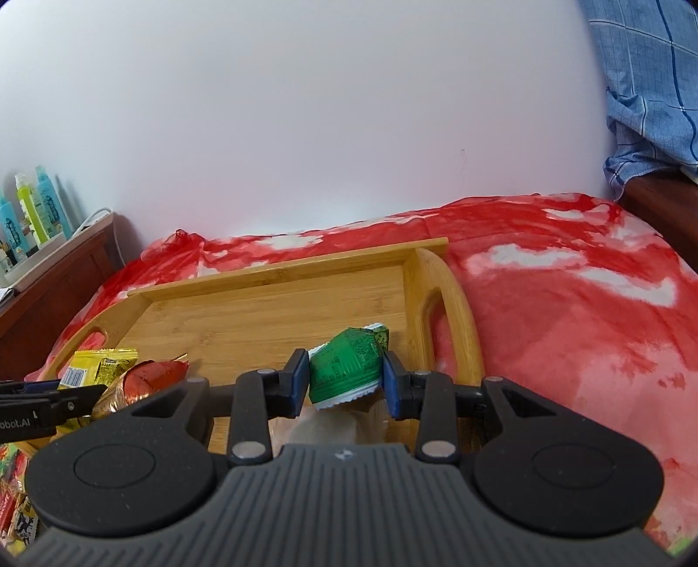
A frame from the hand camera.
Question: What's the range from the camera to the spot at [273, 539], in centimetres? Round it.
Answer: Around 3 centimetres.

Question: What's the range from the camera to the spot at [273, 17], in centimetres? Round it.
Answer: Around 36 centimetres.

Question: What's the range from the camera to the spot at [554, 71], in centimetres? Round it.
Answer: Around 34 centimetres.

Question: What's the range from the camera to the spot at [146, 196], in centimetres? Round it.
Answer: Around 56 centimetres.

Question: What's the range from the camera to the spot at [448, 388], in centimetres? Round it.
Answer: Around 9 centimetres.

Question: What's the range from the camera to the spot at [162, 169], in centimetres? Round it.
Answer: Around 53 centimetres.

